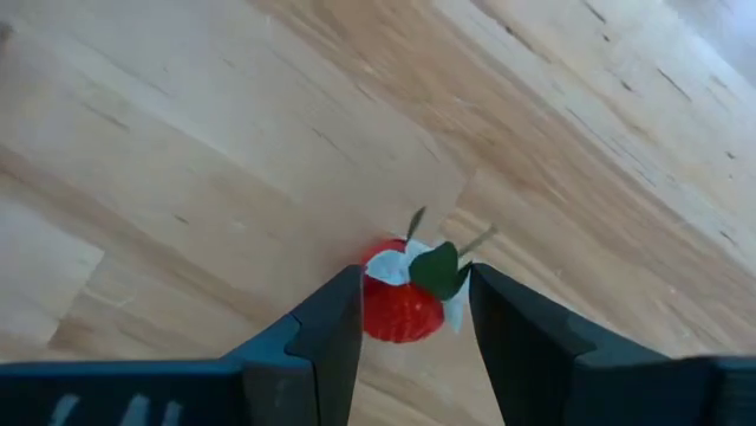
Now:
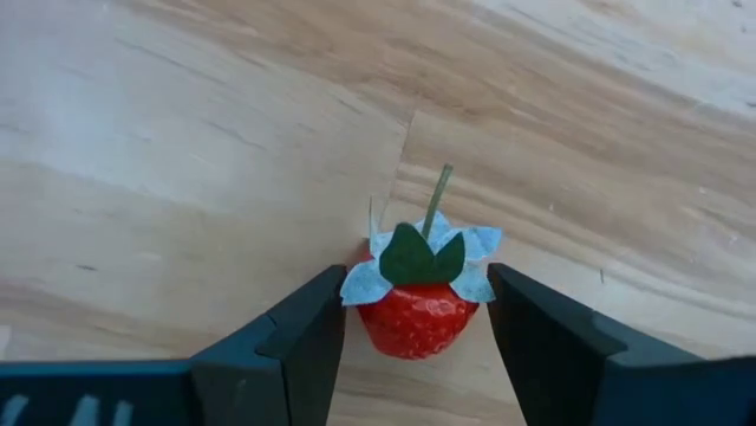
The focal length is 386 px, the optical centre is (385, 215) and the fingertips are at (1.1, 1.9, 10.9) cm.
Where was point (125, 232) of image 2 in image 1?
[223, 198]
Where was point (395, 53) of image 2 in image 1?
[475, 119]
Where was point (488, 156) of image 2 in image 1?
[523, 220]
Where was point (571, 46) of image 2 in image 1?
[606, 153]
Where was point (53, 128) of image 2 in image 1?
[195, 101]
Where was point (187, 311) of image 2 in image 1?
[250, 277]
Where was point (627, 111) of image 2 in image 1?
[633, 214]
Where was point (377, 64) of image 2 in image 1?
[459, 123]
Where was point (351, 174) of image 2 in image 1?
[414, 203]
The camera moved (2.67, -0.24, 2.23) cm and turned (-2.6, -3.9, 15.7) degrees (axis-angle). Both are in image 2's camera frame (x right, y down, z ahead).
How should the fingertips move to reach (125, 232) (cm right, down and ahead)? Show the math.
In image 1: (223, 198)
Lens distortion: small
Corrected for the turn = (223, 198) rotated by (2.6, 3.9, -15.7) degrees = (252, 221)
Parallax in x = 252 − 125 = 127 px
Pixels from centre = 252 − 385 = -133 px
Depth = (focal length × move right − pixels from centre × move ahead) / parallax = (386 × 2.67 − (-133) × 2.23) / 127 = (1030.62 − (-296.59)) / 127 = 1327.21 / 127 = 10.5 cm
Right of the camera = (x − centre x) × depth / focal length = (125 − 385) × 10.5 / 386 = -7.1 cm
Down from the camera = (y − centre y) × depth / focal length = (232 − 215) × 10.5 / 386 = 0.5 cm
From the fingertips = (right, down, depth) − fingertips = (-7.1, 0.5, 10.5) − (1.1, 1.9, 10.9) = (-8.2, -1.4, -0.4) cm
Between the fingers? no
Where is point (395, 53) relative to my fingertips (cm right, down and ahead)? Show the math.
In image 1: (475, 119)
Lens distortion: small
Corrected for the turn = (475, 119) rotated by (2.6, 3.9, -15.7) degrees = (471, 73)
Parallax in x = 471 − 395 = 76 px
Pixels from centre = 471 − 385 = 86 px
Depth = (focal length × move right − pixels from centre × move ahead) / parallax = (386 × 2.67 − 86 × 2.23) / 76 = (1030.62 − 191.78) / 76 = 838.84 / 76 = 11.0 cm
Right of the camera = (x − centre x) × depth / focal length = (395 − 385) × 11.0 / 386 = 0.3 cm
Down from the camera = (y − centre y) × depth / focal length = (53 − 215) × 11.0 / 386 = -4.6 cm
From the fingertips = (right, down, depth) − fingertips = (0.3, -4.6, 11.0) − (1.1, 1.9, 10.9) = (-0.8, -6.5, 0.1) cm
Between the fingers? no
